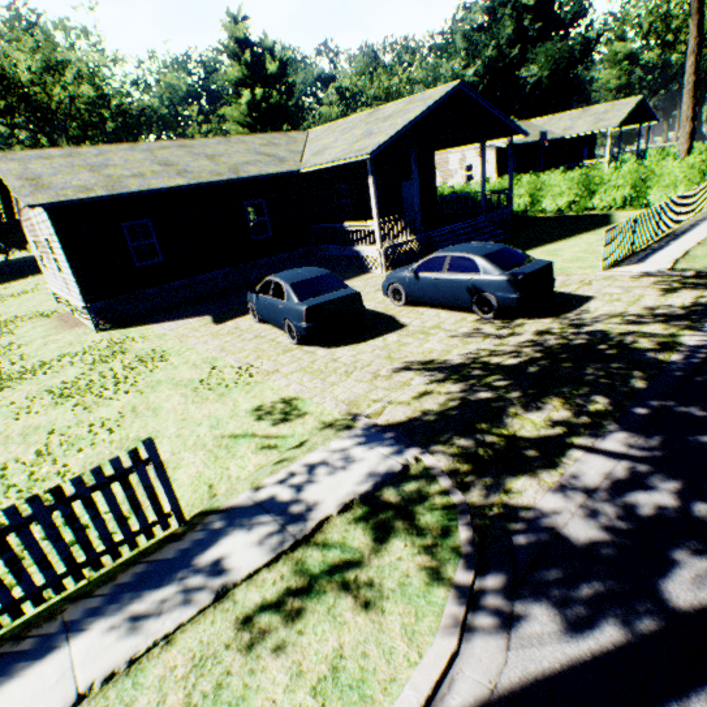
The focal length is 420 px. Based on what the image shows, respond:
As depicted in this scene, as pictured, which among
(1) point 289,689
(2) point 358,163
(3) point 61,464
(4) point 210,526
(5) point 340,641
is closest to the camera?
(1) point 289,689

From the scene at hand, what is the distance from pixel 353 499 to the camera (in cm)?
512

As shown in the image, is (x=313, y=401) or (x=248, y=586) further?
(x=313, y=401)

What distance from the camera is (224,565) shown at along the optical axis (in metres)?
4.47

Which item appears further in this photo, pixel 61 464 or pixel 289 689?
pixel 61 464

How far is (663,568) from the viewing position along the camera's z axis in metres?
3.79

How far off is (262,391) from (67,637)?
5180 mm

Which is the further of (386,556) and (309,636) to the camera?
(386,556)

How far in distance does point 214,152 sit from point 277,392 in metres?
15.4

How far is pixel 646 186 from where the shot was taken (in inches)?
880

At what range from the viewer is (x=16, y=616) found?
4230mm

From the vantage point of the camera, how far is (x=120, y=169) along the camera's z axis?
16.0 meters

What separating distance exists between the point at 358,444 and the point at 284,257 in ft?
50.5

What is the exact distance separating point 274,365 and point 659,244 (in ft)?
46.0

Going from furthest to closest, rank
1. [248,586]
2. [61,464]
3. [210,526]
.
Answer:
1. [61,464]
2. [210,526]
3. [248,586]

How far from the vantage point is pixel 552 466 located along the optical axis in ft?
17.2

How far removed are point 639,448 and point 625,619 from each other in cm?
256

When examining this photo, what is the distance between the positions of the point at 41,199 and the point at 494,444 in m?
14.8

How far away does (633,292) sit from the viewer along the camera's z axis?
10.6 meters

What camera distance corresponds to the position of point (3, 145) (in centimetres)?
7844

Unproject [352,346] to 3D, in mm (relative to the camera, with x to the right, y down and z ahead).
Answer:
(-34, -142, 10236)

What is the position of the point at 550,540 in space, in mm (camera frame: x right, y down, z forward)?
(2025, 1938, 4238)

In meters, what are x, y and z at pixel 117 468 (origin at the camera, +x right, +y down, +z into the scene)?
(-2.64, 1.29, 4.62)
